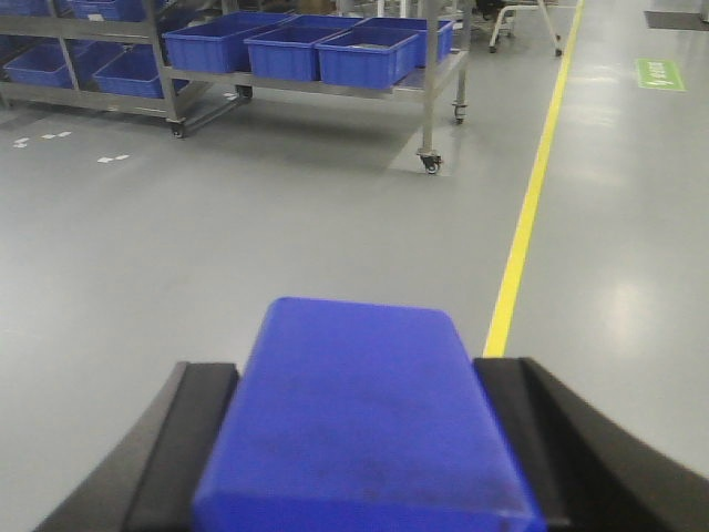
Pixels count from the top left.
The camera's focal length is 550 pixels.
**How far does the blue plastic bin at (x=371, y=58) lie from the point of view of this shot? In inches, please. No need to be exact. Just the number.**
91

